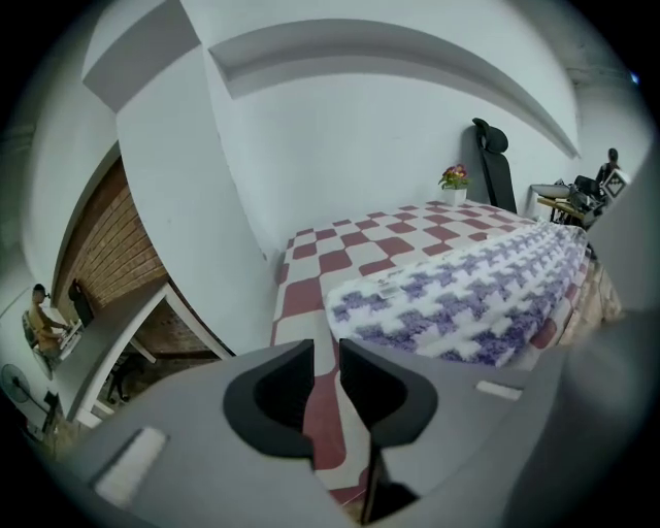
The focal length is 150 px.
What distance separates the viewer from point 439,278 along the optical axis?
181mm

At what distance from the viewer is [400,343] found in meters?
0.126

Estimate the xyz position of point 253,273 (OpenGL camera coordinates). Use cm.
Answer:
(-25.6, -3.4, -48.7)

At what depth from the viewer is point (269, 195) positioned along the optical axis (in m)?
0.548

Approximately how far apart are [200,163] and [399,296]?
1.825ft

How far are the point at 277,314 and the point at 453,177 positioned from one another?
27.35 inches

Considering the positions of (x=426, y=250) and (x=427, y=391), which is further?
(x=426, y=250)

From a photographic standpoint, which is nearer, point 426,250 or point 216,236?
point 426,250

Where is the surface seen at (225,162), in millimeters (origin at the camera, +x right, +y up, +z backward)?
(-276, 269, -322)

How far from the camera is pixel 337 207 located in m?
0.610

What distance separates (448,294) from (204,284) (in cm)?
68.3

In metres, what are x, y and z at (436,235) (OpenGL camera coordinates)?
(0.256, 0.067, -0.326)

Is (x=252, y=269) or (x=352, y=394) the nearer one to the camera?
(x=352, y=394)

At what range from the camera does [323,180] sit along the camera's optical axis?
0.554 metres

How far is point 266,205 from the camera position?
1.846ft

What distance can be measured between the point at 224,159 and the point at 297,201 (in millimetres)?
301

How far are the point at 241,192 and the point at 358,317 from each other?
44.8 cm

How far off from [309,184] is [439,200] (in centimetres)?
57.8

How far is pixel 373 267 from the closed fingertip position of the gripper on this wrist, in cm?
18.5

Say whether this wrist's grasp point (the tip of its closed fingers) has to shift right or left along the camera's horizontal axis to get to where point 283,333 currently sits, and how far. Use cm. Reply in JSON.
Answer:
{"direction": "left", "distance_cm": 6.9}

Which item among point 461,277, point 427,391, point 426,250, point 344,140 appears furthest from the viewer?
point 344,140

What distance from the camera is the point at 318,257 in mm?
356

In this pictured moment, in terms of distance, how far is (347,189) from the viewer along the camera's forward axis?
579mm

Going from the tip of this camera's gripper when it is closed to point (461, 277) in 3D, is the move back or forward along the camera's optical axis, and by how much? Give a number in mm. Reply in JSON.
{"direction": "forward", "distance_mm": 60}

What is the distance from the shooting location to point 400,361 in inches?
2.52

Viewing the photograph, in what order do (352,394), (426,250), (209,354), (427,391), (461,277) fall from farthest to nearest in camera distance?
(209,354), (426,250), (461,277), (352,394), (427,391)

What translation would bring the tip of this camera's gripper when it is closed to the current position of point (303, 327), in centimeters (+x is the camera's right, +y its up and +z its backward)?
(-4.2, -3.0, -8.3)
